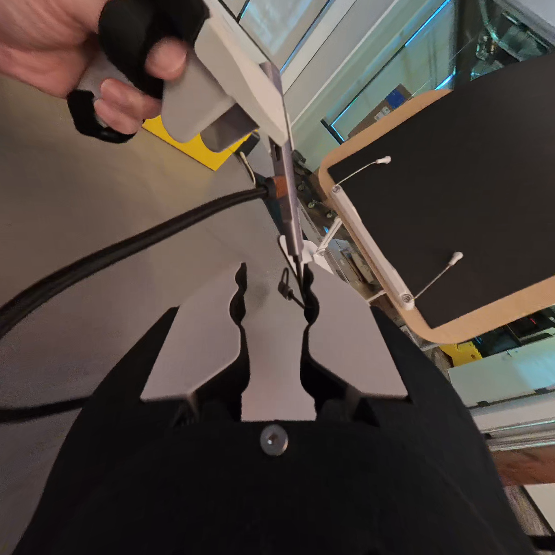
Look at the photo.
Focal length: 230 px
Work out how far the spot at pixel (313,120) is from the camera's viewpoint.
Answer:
approximately 320.8cm
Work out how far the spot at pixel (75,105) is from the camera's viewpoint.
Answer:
approximately 15.4cm
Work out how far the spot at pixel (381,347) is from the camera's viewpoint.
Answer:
approximately 7.7cm
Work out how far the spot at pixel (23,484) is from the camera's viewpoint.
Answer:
approximately 11.5cm
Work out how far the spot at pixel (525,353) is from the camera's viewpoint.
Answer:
approximately 344.0cm
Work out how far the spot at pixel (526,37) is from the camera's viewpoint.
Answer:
approximately 237.6cm
